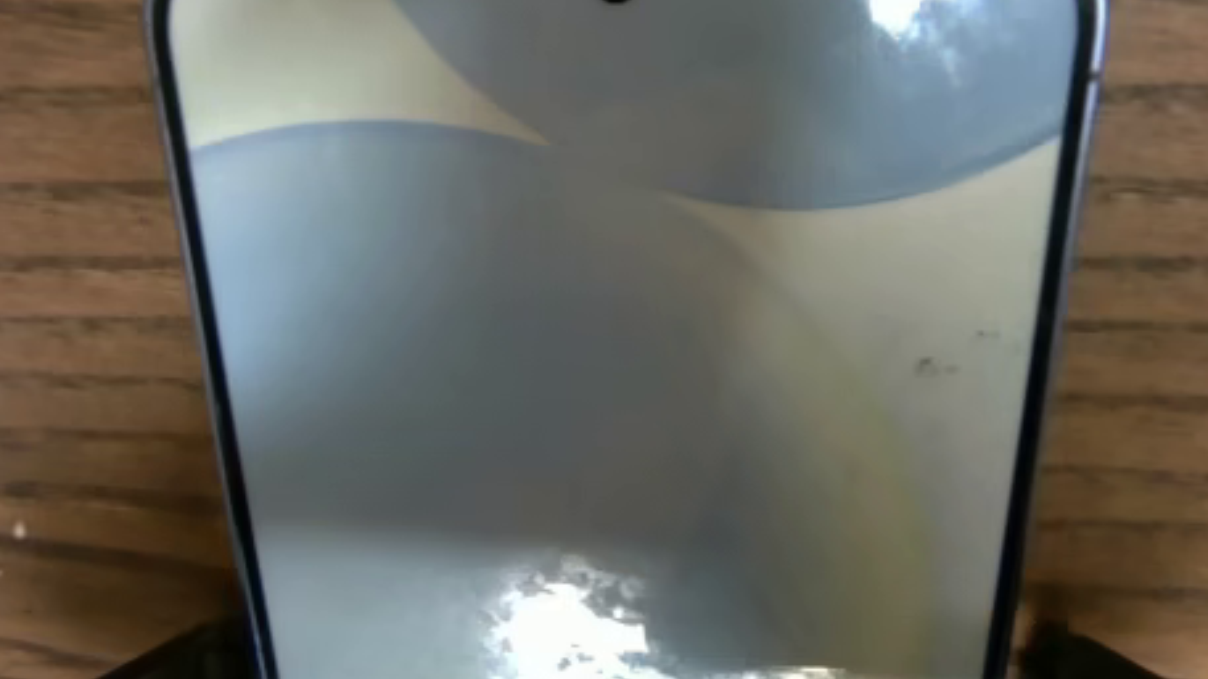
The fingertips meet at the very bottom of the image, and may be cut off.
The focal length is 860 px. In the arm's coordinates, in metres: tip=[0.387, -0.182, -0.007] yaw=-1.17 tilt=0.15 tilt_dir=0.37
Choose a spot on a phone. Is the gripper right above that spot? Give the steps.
Phone: at (630, 165)
Where the gripper would land: (639, 673)
Error right in the picture: about 0.000 m
Error up in the picture: about 0.056 m
Picture right, in the arm's axes = (cos(yaw), sin(yaw)) = (cos(-1.17), sin(-1.17)) = (0.390, -0.921)
Picture up, in the arm's axes = (-sin(yaw), cos(yaw)) = (0.921, 0.390)
Move = error right * picture right + error up * picture up = 0.000 * (0.390, -0.921) + 0.056 * (0.921, 0.390) = (0.052, 0.022) m
Goal = tip + move = (0.387, -0.182) + (0.052, 0.022) = (0.439, -0.160) m
Length of the move = sqrt(0.052^2 + 0.022^2) = 0.056 m
Lined up (within 0.02 m)? 0.056 >= 0.02, so no
